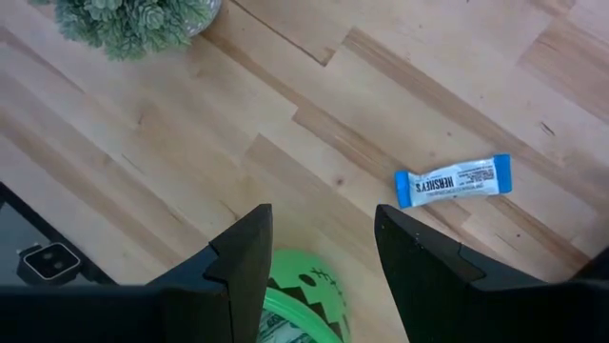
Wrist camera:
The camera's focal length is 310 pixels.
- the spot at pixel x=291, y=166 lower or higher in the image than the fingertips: higher
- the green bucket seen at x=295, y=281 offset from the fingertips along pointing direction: 10 cm
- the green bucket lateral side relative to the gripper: left
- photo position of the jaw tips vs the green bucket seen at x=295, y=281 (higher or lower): higher
